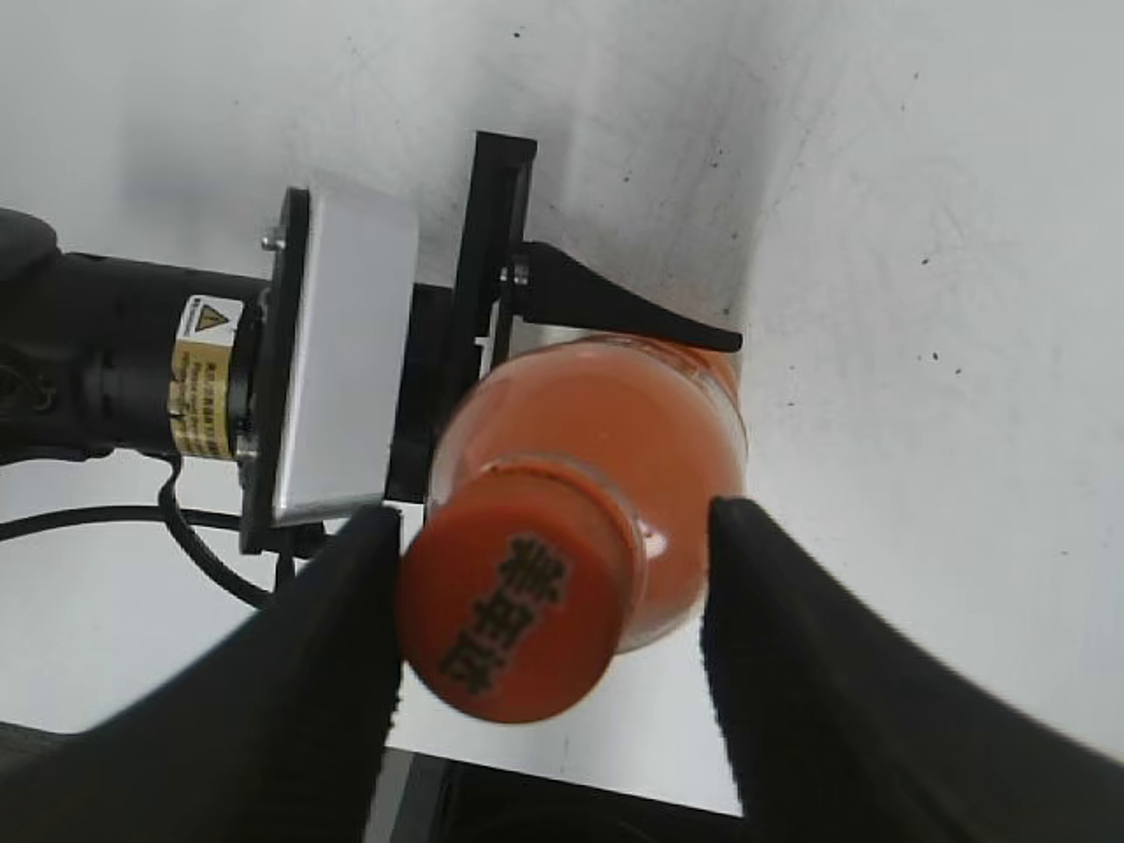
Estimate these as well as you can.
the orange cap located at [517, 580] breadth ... 3 cm
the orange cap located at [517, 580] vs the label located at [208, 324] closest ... the orange cap
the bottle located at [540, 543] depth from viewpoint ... 11 cm
